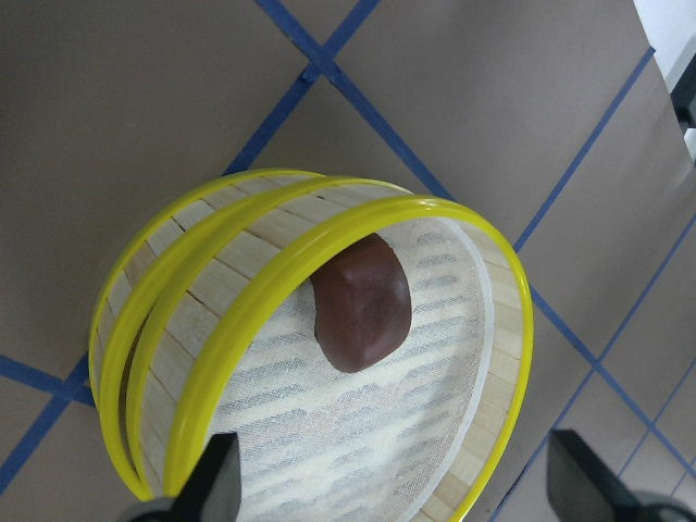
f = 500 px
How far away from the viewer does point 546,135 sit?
16.5 inches
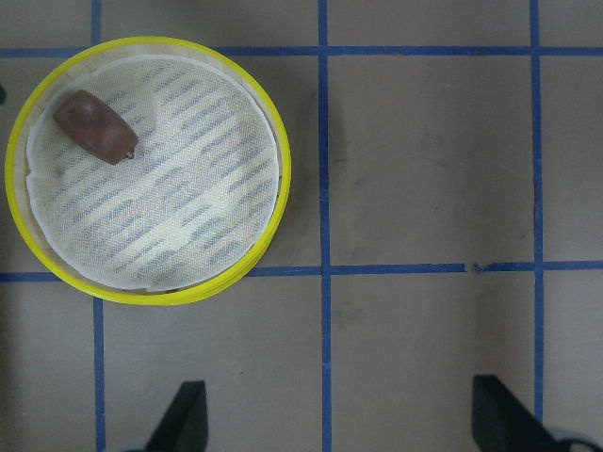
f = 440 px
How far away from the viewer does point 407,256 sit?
18.8 inches
